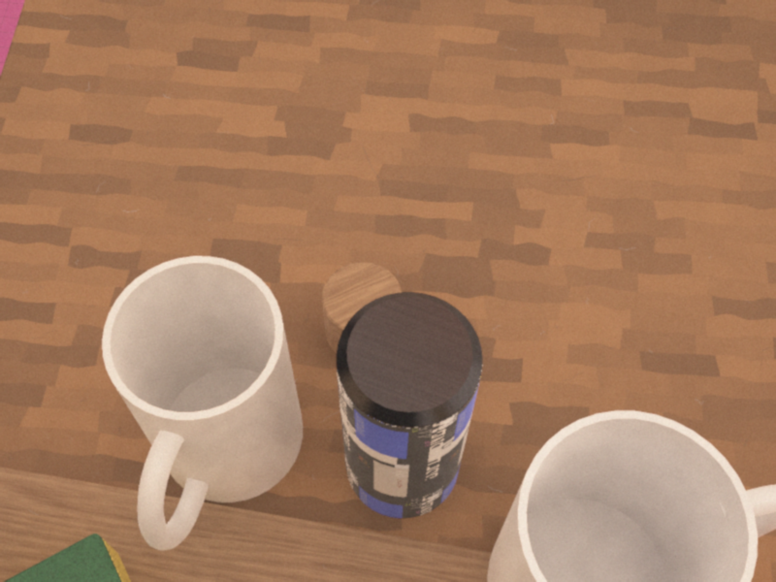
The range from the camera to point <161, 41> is 598 mm.
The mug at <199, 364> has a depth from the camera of 485 mm.
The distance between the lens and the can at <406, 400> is 354 mm.
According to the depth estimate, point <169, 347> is 453 mm from the camera.
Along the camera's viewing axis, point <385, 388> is 356 mm out.
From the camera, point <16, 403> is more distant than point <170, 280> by 85 mm.
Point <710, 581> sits 388 mm from the camera.
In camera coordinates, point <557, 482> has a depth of 436 mm.
